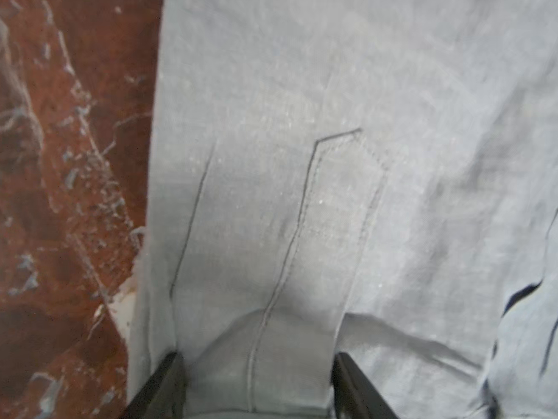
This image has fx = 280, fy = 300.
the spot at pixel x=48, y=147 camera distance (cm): 7.0
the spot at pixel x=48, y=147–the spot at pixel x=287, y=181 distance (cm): 6.6
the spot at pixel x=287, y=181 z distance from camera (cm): 9.0
